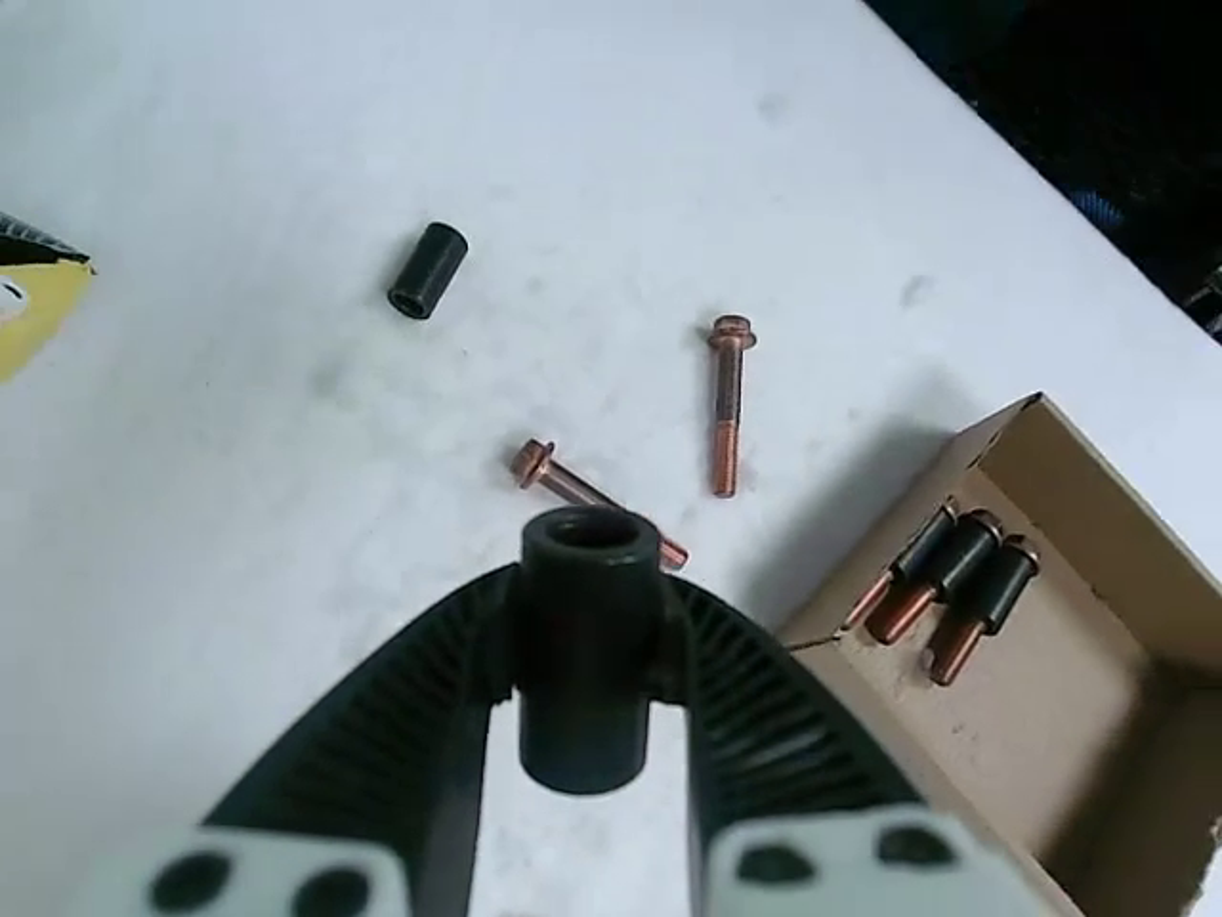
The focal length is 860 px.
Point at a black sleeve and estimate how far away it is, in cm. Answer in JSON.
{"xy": [589, 640], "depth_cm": 11.4}
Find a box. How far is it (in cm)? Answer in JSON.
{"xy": [1070, 575], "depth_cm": 37.0}
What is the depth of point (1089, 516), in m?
0.35
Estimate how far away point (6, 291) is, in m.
0.25
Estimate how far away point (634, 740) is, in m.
0.12
